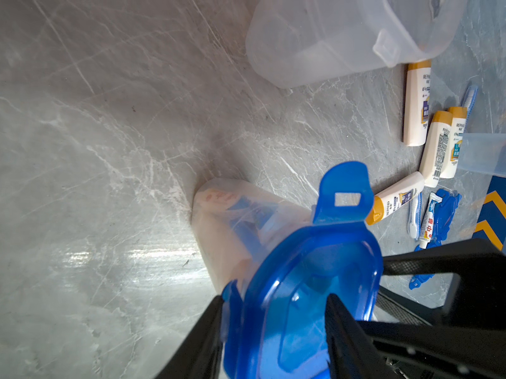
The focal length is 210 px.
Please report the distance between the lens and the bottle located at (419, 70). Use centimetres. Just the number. 29.0
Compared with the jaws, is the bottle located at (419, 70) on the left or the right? right
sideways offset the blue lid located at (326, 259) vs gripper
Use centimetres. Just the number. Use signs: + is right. 2.1
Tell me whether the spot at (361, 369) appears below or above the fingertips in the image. below
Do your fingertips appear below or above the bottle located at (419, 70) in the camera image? below
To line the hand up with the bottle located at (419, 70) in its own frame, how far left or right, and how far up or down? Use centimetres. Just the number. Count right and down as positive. (19.6, -9.0)
